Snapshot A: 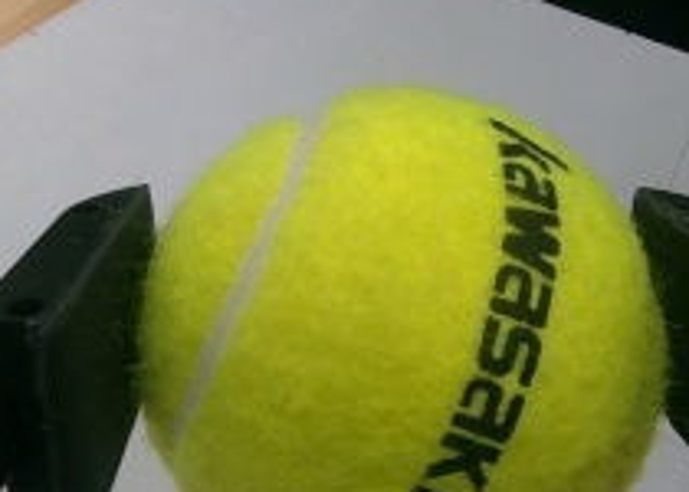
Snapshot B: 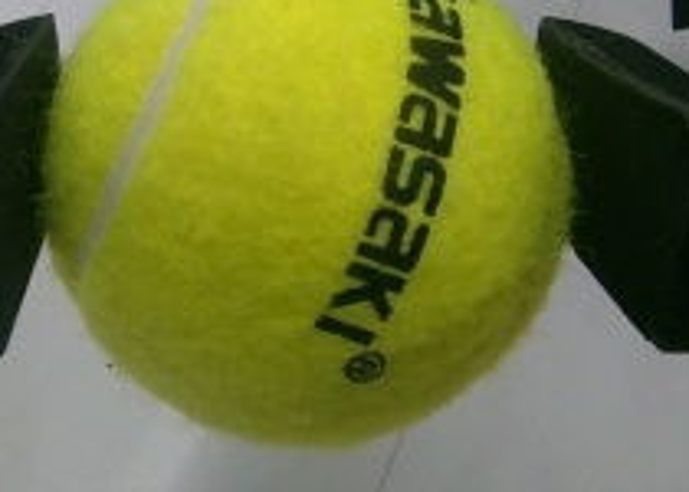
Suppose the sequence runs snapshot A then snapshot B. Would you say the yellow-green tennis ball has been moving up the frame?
yes
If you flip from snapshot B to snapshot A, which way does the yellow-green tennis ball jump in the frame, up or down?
down
